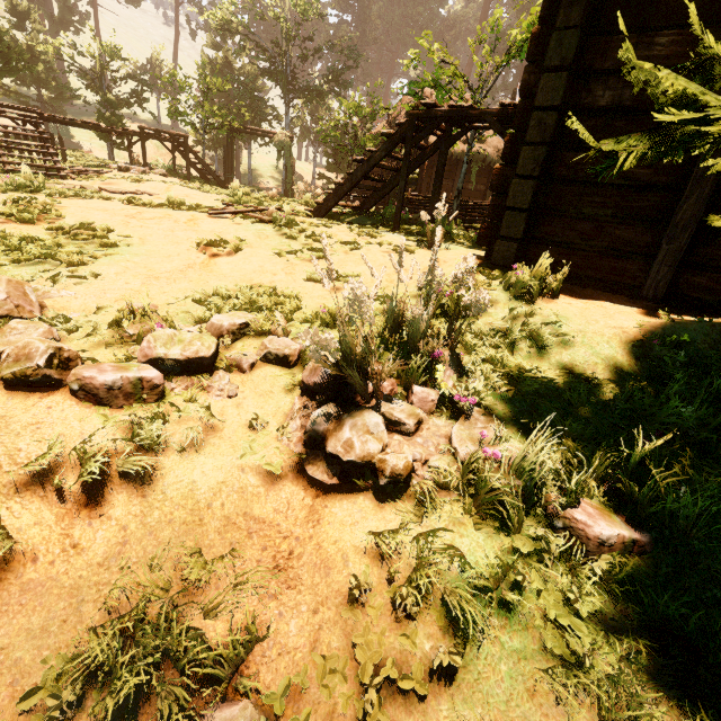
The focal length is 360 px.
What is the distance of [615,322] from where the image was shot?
3619mm

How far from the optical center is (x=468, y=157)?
33.3 ft

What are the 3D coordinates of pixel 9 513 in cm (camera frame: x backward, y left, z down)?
(-202, 196, 85)

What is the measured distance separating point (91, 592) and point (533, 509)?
261 cm

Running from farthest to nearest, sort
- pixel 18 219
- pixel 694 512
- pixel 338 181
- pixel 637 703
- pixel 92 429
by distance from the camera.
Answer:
pixel 338 181 → pixel 18 219 → pixel 92 429 → pixel 694 512 → pixel 637 703

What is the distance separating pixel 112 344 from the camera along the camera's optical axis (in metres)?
3.16

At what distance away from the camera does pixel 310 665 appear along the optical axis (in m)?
1.79

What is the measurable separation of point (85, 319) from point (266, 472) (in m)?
2.44

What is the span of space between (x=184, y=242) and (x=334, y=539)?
5289 millimetres

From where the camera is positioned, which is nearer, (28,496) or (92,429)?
(28,496)

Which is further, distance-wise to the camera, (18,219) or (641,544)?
(18,219)

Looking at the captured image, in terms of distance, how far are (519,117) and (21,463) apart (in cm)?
608

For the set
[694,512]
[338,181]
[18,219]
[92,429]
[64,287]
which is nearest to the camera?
[694,512]

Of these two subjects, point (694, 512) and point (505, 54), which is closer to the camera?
point (694, 512)

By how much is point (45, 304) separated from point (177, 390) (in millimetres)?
1795

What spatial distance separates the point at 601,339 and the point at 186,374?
3.88 meters

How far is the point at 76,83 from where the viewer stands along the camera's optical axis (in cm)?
5172

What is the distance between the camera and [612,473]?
8.09ft

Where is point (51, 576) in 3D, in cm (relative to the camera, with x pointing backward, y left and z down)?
(-193, 165, 115)

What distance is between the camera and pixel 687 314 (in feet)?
13.6

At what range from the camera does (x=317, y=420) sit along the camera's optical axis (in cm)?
256

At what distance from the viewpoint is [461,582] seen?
1.94 m

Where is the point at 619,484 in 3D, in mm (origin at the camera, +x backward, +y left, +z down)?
(-2297, -1647, 793)
